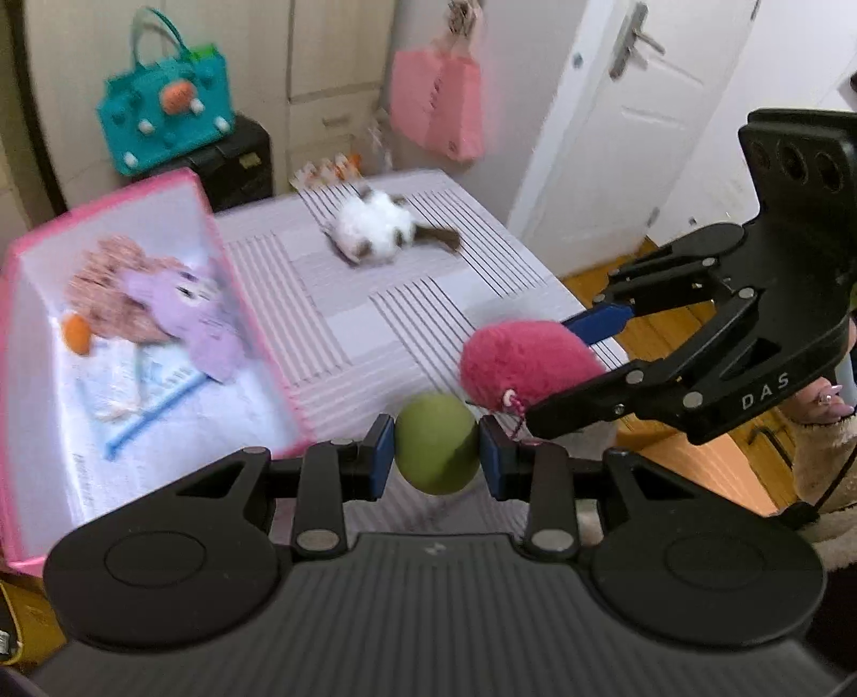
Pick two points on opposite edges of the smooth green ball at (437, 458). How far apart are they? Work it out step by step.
Actual span ≈ 3.7 cm
Edge pixels: (437, 393), (437, 495)
Span in pixels = 495 - 393 = 102 px
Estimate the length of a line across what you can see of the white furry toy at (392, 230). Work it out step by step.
Actual span ≈ 6.1 cm
Edge pixels: (386, 193), (396, 253)
Span in pixels = sqrt((396 - 386)^2 + (253 - 193)^2) = 61 px
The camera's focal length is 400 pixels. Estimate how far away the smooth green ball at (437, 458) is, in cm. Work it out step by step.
Depth = focal length * actual span / span in pixels = 400 * 3.7 / 102 = 14.5 cm
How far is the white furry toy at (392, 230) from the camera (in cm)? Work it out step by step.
Depth = focal length * actual span / span in pixels = 400 * 6.1 / 61 = 40.0 cm
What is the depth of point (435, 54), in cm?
86.0
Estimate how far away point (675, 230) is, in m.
1.47
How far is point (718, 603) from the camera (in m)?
0.04
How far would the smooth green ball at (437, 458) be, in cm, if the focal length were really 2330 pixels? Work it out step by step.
Depth = focal length * actual span / span in pixels = 2330 * 3.7 / 102 = 84.5 cm
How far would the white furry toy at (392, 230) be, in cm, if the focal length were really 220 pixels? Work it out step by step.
Depth = focal length * actual span / span in pixels = 220 * 6.1 / 61 = 22.0 cm
